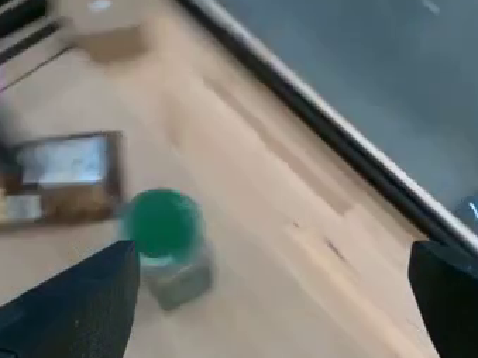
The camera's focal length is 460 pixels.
Sideways move to line up with the green-lidded jar, please.
(A) 49 millimetres right
(B) 49 millimetres left
Answer: (B)
Is the gripper going to be short of the green-lidded jar even after moving 50 millimetres in the direction it points?
(A) Yes
(B) No
Answer: (A)
